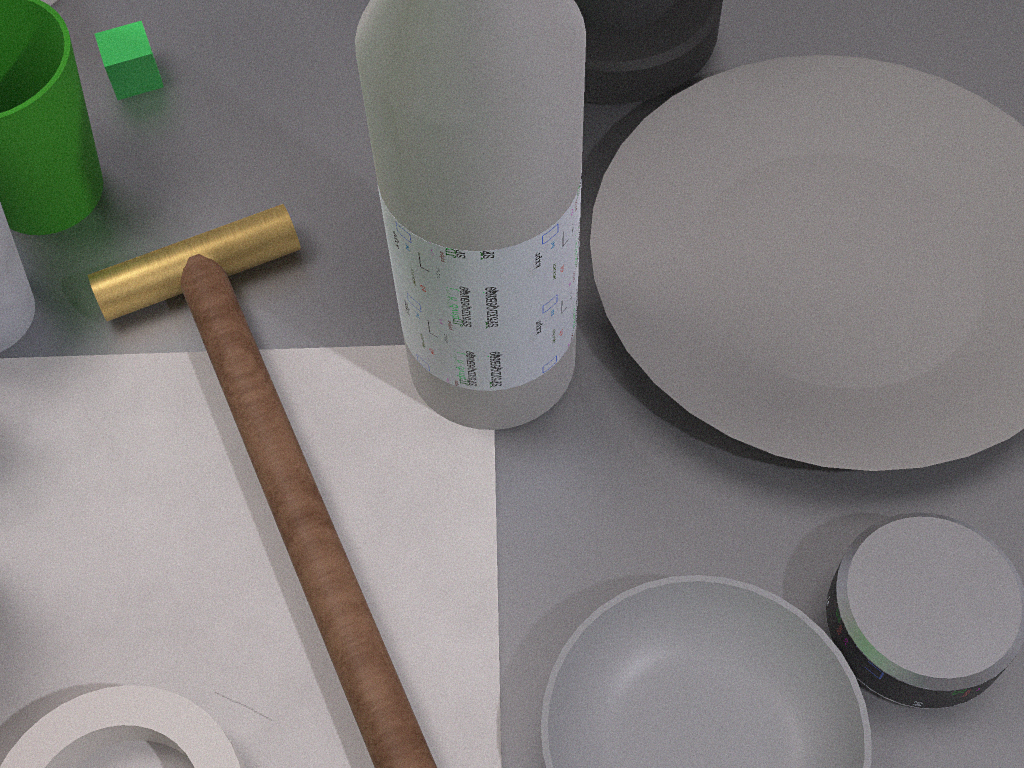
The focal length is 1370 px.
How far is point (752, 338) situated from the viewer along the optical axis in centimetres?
72.0

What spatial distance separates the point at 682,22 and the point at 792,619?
362mm

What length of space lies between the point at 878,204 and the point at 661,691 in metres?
0.31

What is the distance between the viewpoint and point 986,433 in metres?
0.67

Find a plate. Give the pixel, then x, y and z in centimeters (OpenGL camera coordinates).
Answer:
[824, 260], at (17.0, 6.7, -74.4)

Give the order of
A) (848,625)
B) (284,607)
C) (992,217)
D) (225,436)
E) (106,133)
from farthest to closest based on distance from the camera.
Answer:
(106,133), (992,217), (225,436), (284,607), (848,625)

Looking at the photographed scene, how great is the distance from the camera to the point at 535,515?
0.68m

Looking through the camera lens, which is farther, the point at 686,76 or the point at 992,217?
the point at 686,76

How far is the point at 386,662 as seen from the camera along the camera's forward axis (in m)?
0.62

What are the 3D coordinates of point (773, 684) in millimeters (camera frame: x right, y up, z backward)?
(119, -137, -623)

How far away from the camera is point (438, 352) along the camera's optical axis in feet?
2.12

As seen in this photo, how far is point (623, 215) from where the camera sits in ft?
2.44

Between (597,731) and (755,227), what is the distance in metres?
0.30

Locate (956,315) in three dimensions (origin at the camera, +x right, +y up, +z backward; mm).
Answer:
(235, 36, -724)

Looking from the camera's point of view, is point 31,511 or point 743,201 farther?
point 743,201

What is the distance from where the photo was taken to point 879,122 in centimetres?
78.3

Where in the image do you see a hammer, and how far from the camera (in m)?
[277,459], 0.664 m

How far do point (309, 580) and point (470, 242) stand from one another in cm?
18.4

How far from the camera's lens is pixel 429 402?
702 millimetres
